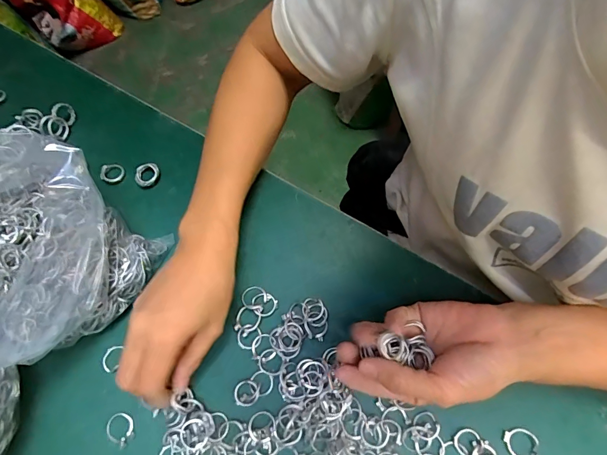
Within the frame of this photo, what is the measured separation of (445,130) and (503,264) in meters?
0.12

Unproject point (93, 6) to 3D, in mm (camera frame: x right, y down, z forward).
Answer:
(-797, -839, 1393)

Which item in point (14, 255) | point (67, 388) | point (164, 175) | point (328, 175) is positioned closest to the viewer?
point (14, 255)

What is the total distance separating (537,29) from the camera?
18.1 centimetres

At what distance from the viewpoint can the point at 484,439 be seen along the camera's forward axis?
282 millimetres

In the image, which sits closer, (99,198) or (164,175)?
(99,198)

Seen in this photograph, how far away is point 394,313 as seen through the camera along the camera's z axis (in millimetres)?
272

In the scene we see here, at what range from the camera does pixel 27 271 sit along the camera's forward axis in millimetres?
277

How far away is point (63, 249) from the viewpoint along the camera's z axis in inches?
11.31

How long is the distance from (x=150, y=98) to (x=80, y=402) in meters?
1.14

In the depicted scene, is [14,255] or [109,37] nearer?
[14,255]

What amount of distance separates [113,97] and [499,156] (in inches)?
15.47

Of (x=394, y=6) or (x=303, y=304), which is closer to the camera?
(x=394, y=6)

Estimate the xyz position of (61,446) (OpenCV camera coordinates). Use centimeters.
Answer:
(-19.0, 17.2, 28.8)

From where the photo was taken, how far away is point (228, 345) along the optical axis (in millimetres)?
315

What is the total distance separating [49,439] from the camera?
0.951 feet

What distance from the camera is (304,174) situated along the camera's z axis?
1214mm

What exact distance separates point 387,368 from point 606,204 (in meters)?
0.16

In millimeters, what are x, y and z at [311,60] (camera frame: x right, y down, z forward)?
(6, -136, 297)

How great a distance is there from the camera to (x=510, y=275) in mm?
296

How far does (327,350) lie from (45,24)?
1543mm

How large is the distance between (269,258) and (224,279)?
0.07 meters

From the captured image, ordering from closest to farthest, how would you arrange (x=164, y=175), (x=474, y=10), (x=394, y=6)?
(x=474, y=10) < (x=394, y=6) < (x=164, y=175)
